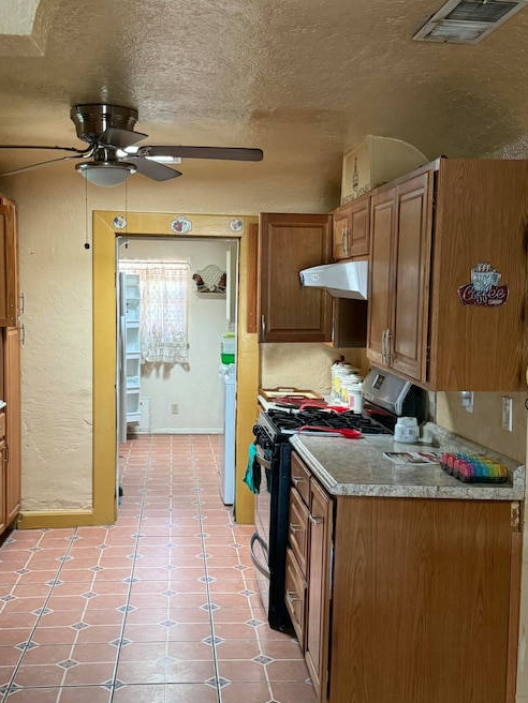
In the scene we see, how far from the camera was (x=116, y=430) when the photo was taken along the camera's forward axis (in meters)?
5.13

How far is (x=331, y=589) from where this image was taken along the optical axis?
2623mm

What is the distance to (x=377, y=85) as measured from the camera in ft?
9.18

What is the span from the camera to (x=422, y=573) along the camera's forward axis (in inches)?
103

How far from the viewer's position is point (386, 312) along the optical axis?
10.4ft

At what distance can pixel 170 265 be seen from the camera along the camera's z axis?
8.17 m

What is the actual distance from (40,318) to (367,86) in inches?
117

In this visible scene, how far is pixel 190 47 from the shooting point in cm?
244

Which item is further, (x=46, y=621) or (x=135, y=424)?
(x=135, y=424)

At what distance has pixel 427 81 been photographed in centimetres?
273

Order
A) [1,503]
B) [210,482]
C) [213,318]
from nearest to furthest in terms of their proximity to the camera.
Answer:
[1,503], [210,482], [213,318]

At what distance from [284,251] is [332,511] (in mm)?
2098

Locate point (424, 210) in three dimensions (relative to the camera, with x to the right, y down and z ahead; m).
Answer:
(0.56, -0.49, 2.63)

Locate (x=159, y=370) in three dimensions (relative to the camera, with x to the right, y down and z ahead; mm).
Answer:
(-1171, 210, 8288)

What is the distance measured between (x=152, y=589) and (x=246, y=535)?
107cm

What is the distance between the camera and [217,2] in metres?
2.05

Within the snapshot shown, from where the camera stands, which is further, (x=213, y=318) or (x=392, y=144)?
(x=213, y=318)

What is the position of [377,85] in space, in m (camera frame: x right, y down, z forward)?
(0.42, -0.99, 2.80)

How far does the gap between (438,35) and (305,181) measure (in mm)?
2820

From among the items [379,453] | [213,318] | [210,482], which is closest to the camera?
[379,453]

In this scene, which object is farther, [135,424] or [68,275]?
[135,424]

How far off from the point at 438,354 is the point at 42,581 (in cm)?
269

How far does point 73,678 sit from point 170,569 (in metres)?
1.27
